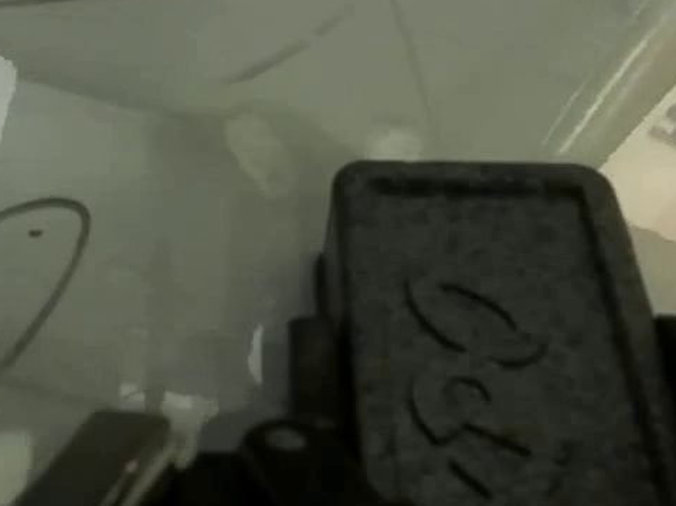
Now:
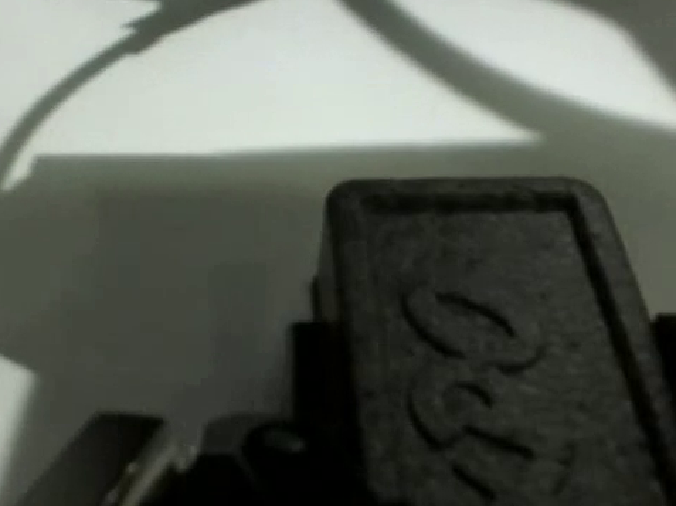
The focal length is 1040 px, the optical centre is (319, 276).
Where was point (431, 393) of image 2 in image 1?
moved
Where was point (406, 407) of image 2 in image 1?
moved
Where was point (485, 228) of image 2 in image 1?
moved
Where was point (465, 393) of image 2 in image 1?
moved
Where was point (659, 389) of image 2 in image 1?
on the gripper
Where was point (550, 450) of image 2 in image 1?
moved
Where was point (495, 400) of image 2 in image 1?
moved
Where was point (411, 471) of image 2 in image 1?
moved
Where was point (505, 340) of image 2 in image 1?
moved
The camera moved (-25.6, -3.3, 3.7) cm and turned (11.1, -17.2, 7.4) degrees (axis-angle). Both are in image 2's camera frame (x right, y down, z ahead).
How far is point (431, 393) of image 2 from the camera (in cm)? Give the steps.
Same point in image 1: it moved, so can't triangulate
Depth ≈ 14.5 cm
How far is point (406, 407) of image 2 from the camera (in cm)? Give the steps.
Same point in image 1: it moved, so can't triangulate
Depth ≈ 14.4 cm
